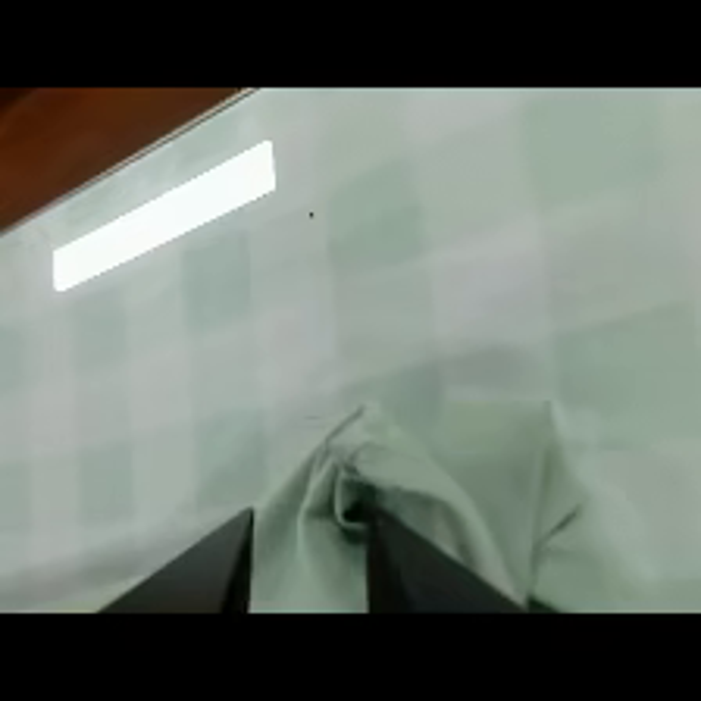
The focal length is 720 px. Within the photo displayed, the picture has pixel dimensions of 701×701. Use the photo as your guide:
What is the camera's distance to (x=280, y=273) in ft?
0.957

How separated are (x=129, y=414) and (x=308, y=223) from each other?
0.408 feet

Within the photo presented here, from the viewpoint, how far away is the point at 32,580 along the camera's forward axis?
0.363m

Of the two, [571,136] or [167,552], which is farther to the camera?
[167,552]

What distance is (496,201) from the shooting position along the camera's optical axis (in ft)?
0.786

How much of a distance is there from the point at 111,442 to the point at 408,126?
19.5 cm

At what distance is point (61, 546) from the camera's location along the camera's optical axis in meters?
0.355

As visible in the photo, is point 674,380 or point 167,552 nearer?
point 674,380

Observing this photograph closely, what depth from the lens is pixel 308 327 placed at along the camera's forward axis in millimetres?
281

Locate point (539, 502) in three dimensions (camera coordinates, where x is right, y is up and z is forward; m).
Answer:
(0.072, -0.034, 0.219)

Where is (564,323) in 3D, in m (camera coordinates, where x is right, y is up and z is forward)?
(0.081, 0.021, 0.223)

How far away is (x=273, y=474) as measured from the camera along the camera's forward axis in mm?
283

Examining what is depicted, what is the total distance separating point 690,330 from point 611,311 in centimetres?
2.2

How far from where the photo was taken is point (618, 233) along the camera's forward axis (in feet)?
0.706

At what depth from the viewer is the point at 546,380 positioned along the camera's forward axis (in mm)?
225

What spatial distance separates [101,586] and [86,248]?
0.553ft

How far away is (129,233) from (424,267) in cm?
16.3

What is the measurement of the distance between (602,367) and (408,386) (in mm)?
65

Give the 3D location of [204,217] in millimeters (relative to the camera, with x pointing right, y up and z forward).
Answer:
(-44, 77, 321)

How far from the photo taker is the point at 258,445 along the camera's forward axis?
0.949 feet
